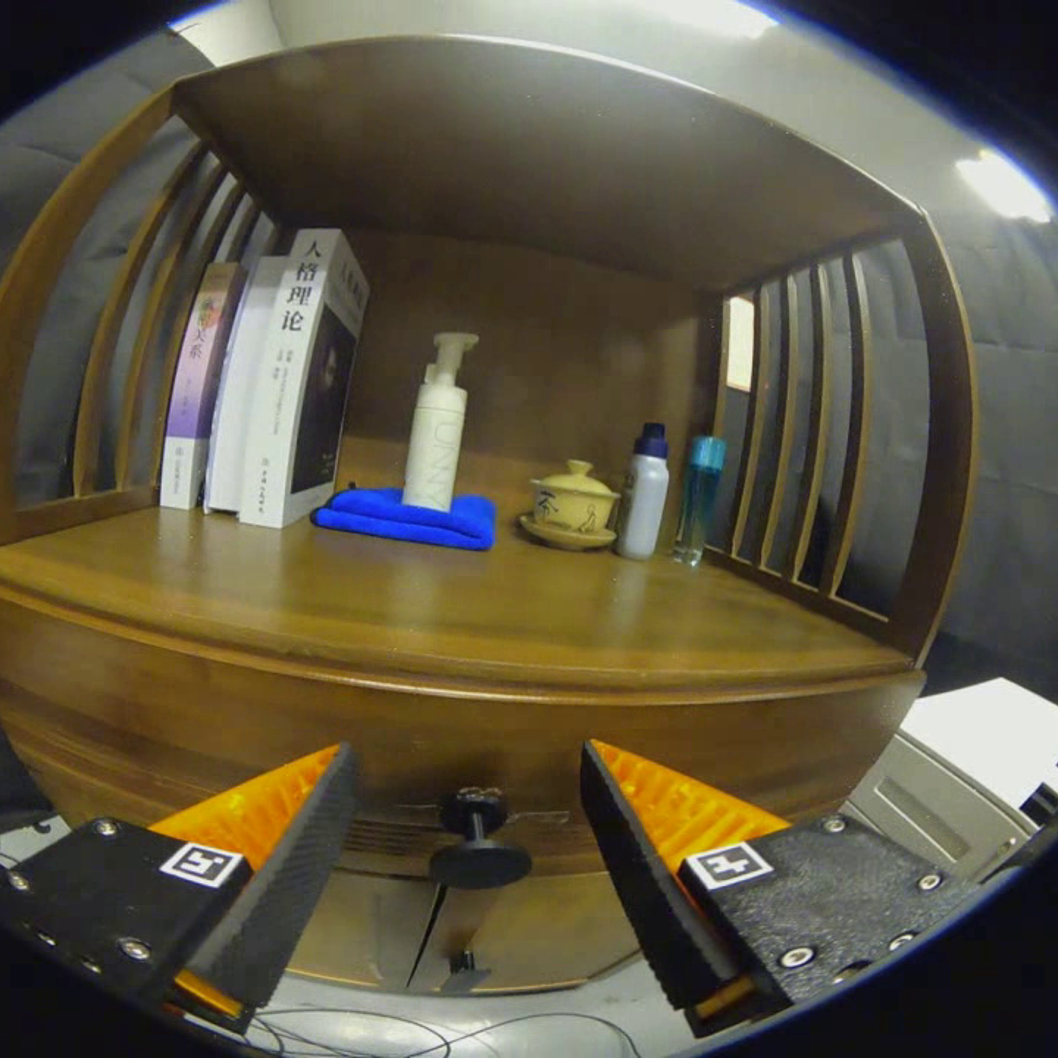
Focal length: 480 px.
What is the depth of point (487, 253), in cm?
43.7
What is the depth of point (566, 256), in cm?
44.2
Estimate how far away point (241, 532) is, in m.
0.296
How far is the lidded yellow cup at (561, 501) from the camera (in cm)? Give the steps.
True size ≈ 7.6 cm
Endpoints: (534, 488), (612, 526)
Size in pixels = √((612 - 534)² + (526 - 488)²) = 87 px
Distance = focal length × true size / size in pixels = 480 × 7.6 / 87 = 41.9 cm
